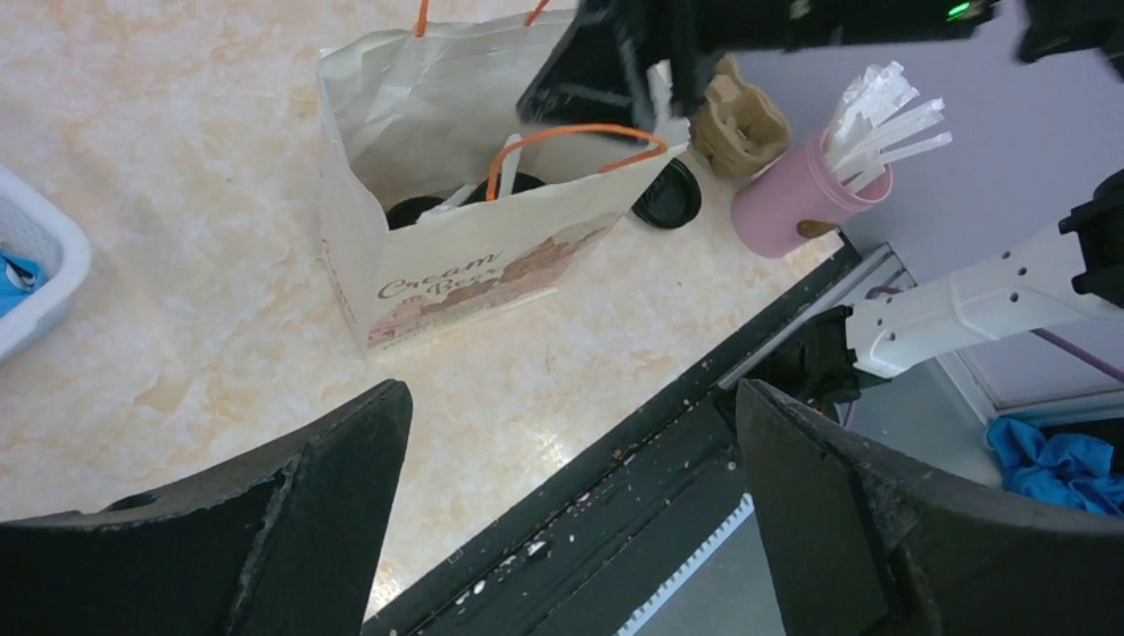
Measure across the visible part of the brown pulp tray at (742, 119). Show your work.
True size ≈ 11.1 cm
Edge pixels: (699, 152), (764, 95)
Size in the image = √((764 - 699)² + (152 - 95)²) = 86 px
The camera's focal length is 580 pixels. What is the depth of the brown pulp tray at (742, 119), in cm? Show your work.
Distance = focal length · true size / size in the image = 580 · 11.1 / 86 = 74.9 cm
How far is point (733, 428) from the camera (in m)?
0.642
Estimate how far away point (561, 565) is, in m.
0.529
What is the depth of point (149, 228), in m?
0.490
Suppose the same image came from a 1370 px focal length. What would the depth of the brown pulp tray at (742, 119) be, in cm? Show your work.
Distance = focal length · true size / size in the image = 1370 · 11.1 / 86 = 176.8 cm
